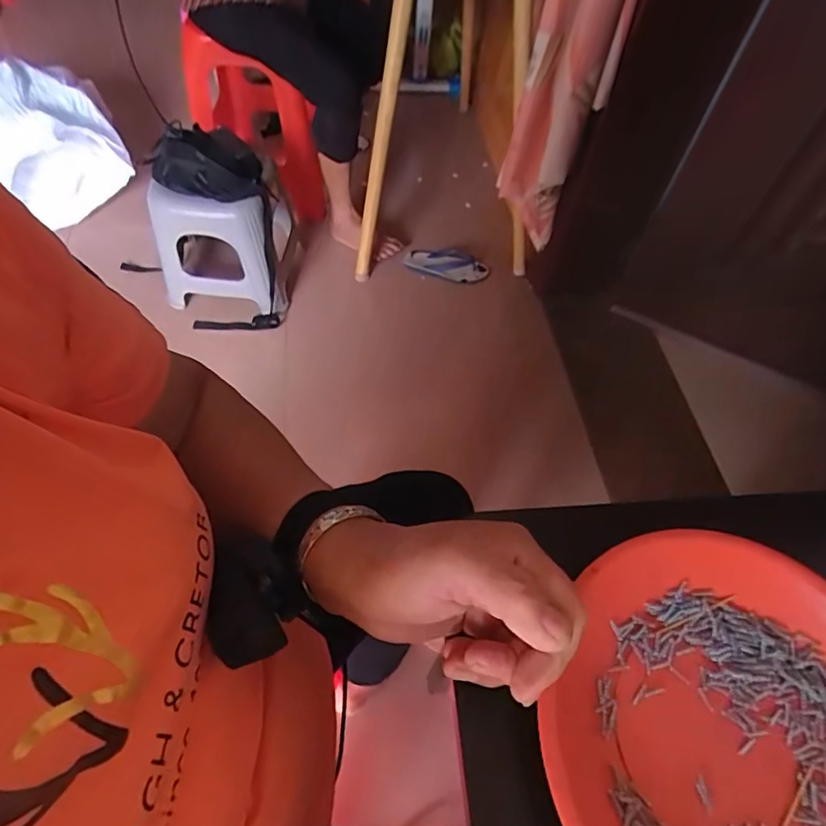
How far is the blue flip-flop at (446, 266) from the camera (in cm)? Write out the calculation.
Edge pixels: (407, 253), (488, 275)
Physical size ≈ 24.4 cm
Size in the image = √((488 − 407)² + (275 − 253)²) = 84 px
Focal length ≈ 530 px
Depth = focal length × physical size ÷ size in the image = 530 × 24.4 ÷ 84 = 154.0 cm
